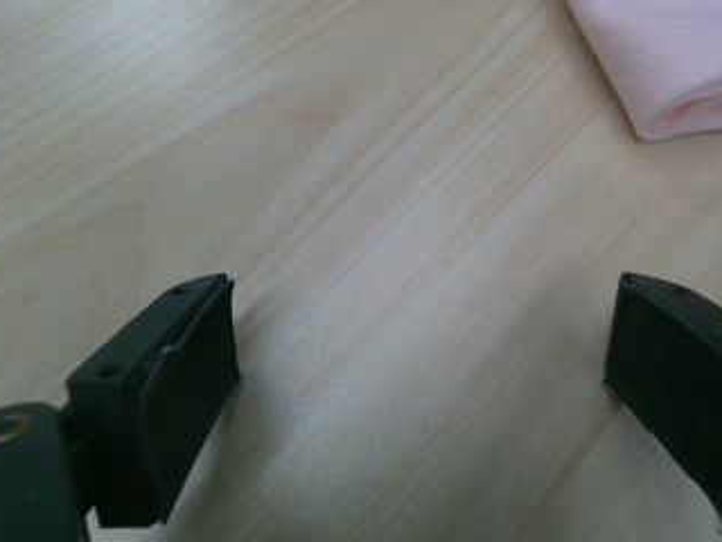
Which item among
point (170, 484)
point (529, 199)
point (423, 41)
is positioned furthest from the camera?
point (423, 41)

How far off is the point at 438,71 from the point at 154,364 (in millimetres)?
110

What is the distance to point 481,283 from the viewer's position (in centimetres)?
11.2

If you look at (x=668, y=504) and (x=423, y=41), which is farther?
(x=423, y=41)

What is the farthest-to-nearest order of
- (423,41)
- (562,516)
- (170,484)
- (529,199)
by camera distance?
(423,41)
(529,199)
(562,516)
(170,484)

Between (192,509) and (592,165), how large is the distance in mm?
121

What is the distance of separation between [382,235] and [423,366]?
0.106 feet

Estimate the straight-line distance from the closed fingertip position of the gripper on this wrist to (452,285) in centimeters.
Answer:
0.8

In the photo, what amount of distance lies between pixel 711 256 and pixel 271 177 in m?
0.109

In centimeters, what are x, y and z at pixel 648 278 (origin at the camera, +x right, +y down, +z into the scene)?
(5.0, 0.1, 8.4)

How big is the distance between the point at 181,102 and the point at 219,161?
22mm

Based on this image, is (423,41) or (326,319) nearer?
(326,319)

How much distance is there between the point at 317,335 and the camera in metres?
0.108

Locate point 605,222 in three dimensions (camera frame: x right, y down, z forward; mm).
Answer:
(60, -12, 118)

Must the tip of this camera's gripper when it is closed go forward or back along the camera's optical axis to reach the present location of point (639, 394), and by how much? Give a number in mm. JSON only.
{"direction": "back", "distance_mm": 30}

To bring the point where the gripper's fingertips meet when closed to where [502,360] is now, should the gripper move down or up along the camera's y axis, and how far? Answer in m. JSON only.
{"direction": "down", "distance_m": 0.017}

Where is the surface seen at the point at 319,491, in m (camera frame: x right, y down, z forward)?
(-0.008, 0.043, 0.095)

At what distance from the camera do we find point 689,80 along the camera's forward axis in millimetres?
117

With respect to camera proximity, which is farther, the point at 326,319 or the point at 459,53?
the point at 459,53

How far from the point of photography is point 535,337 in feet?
0.352

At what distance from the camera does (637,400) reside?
82 millimetres

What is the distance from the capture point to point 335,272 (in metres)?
0.113

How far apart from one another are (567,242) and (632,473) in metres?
0.052

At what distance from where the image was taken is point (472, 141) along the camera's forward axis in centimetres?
12.7

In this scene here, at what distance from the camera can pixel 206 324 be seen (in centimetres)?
7.8

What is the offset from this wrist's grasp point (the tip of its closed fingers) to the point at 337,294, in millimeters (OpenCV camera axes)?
(-18, 3, 0)

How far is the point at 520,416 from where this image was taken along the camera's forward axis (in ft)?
0.330
